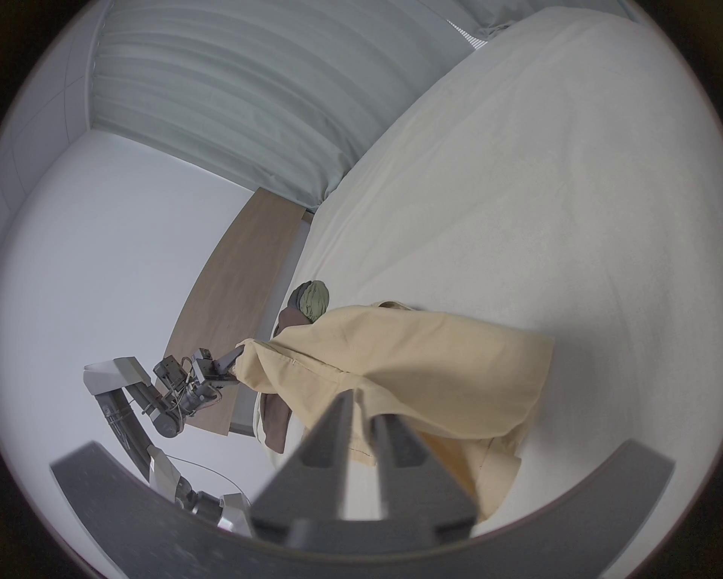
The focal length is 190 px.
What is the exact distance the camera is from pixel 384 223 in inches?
16.30

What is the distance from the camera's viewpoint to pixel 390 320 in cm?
17.6

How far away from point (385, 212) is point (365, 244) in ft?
0.29

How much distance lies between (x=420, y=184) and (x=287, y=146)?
1086mm

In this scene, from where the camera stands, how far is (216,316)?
828mm

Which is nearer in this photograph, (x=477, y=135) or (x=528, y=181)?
(x=528, y=181)

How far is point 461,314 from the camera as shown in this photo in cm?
19.1

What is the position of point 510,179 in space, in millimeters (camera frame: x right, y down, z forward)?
(183, -135, 182)

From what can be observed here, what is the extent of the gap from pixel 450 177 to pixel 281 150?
46.75 inches

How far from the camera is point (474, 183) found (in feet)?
0.76

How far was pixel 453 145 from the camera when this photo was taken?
304mm

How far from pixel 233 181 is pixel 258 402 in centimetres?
144.2

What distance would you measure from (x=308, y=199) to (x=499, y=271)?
1426mm

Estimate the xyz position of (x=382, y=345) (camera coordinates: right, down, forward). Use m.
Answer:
(0.020, 0.053, 0.182)

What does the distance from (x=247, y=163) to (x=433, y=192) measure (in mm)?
1378

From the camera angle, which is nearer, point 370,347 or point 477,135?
point 370,347

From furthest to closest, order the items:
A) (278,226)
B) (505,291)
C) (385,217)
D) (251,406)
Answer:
(278,226)
(251,406)
(385,217)
(505,291)

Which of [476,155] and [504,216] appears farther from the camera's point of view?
[476,155]

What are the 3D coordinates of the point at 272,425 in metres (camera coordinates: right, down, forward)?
(-0.245, 0.377, 0.445)

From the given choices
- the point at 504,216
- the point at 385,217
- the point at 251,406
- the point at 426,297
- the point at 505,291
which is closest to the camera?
the point at 505,291

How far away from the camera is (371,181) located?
62.5 centimetres

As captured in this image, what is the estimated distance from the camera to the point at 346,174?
112.8 centimetres

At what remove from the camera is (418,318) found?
16.5 centimetres
